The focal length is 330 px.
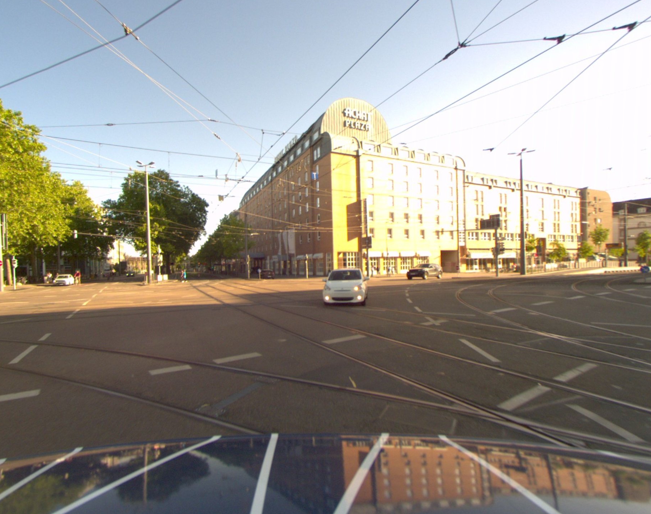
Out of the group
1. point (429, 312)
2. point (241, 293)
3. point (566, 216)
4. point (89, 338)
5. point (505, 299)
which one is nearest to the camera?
point (89, 338)

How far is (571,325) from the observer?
9.48 metres

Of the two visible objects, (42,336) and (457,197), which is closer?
(42,336)

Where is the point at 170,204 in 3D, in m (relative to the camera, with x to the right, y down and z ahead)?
(-27.56, -9.26, 54.33)

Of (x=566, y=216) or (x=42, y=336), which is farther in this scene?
(x=566, y=216)

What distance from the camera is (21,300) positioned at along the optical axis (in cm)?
1755

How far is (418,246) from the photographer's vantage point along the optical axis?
6183 centimetres

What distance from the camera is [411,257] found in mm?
60333

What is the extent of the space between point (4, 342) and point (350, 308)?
35.2 ft

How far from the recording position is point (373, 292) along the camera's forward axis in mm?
21921

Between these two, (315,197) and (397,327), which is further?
(315,197)

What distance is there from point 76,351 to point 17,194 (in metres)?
32.7

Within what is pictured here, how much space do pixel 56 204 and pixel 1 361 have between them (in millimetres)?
43634

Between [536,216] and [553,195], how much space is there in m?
9.10

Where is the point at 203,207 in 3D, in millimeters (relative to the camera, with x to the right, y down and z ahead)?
(-24622, -9894, 62368)

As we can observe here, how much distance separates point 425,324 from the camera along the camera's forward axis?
9.34 m

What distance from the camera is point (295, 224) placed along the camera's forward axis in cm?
6477

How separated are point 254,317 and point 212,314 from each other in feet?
6.55

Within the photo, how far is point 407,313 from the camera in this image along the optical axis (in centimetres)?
1173

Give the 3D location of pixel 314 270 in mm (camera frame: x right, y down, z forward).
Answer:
(-2375, 2468, 57345)

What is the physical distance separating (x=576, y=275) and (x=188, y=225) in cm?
6083

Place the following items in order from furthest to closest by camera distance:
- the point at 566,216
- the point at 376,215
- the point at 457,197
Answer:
the point at 566,216 > the point at 457,197 > the point at 376,215

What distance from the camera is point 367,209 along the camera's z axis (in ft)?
182
